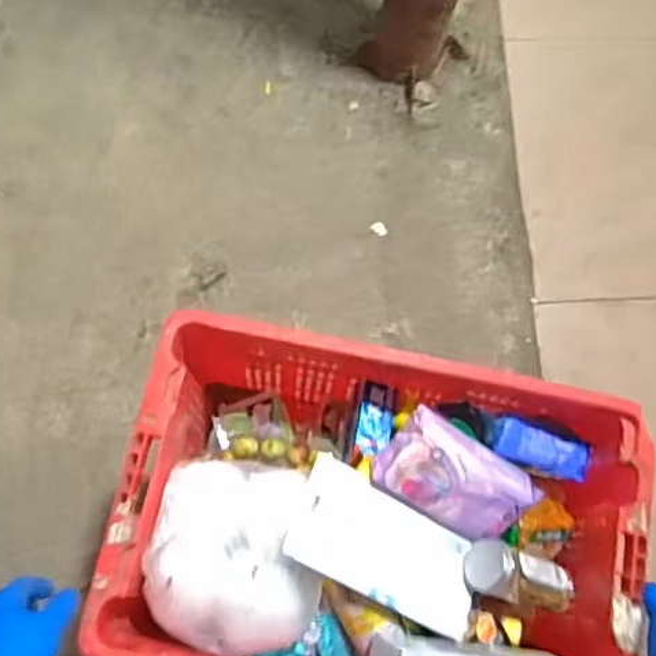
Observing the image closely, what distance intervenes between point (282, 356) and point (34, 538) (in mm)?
778

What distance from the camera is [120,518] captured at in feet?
2.910

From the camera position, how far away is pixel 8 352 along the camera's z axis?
5.146 feet

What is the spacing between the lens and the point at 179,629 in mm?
892

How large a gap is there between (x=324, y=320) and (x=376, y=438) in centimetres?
64.8

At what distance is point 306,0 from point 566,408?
1.223 m

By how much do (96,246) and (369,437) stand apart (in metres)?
0.891

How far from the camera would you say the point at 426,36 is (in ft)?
4.966

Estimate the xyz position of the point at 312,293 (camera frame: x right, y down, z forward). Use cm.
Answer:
(-3.4, -7.5, 167.5)

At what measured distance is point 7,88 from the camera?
1.736m

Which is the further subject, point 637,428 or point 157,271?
point 157,271

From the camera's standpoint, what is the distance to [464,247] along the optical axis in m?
1.707

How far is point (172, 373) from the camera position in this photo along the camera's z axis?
0.931 m

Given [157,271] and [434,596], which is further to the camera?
[157,271]

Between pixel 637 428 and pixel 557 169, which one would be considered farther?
pixel 557 169

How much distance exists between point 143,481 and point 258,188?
37.08 inches

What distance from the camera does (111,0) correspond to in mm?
1820

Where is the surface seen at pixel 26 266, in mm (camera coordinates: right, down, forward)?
(-628, -127, 1630)

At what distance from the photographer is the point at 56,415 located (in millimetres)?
1539

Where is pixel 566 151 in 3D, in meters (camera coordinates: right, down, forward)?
(0.537, -0.397, 1.764)

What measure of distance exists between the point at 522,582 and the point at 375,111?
3.784ft
